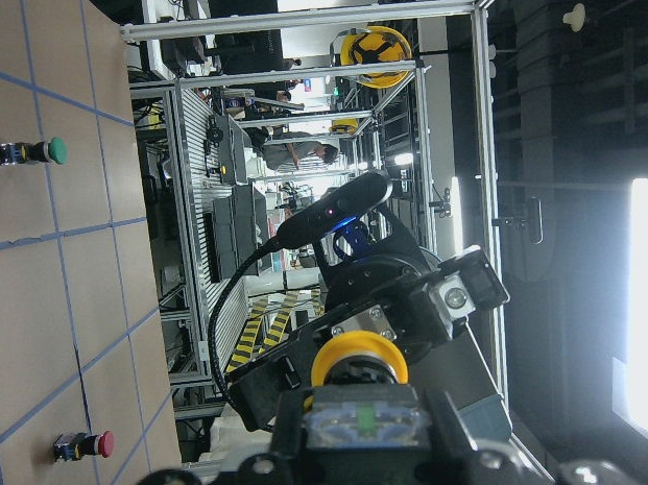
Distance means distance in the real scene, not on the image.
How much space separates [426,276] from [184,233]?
167.2cm

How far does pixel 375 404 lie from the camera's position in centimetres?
14.4

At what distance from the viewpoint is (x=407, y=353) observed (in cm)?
26.0

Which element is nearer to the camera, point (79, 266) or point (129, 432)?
point (79, 266)

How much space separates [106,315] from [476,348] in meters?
0.794

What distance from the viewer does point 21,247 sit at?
70.2cm

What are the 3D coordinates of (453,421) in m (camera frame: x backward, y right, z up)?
(-0.133, 0.036, -0.050)

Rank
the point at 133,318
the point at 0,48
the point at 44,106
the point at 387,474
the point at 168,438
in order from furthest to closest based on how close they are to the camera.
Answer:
the point at 168,438
the point at 133,318
the point at 44,106
the point at 0,48
the point at 387,474

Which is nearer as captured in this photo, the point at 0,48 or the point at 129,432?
the point at 0,48

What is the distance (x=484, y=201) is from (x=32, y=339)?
1.138 metres

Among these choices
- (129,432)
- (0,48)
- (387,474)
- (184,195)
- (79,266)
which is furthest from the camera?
(184,195)

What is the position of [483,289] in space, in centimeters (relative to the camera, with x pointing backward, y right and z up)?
(-23.8, 7.8, -2.3)

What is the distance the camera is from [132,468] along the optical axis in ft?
3.337

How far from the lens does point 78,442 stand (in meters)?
0.736

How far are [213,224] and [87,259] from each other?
111.3cm

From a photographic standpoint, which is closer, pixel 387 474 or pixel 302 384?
pixel 387 474

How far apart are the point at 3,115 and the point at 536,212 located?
131.0cm

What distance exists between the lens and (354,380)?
18.5 cm

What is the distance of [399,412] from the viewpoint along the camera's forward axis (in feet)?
0.460

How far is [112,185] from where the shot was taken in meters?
1.069

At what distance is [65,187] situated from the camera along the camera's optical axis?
849mm

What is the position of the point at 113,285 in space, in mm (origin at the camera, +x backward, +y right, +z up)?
(-1016, -442, -90)

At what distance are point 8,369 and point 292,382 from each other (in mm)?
573
